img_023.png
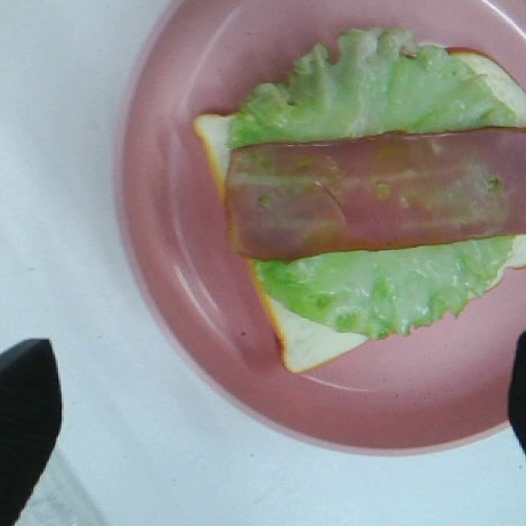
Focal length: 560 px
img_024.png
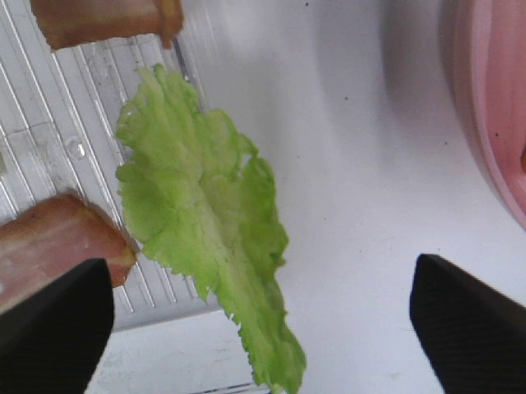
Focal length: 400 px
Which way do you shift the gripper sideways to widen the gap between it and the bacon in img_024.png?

Right

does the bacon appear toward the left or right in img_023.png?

Right

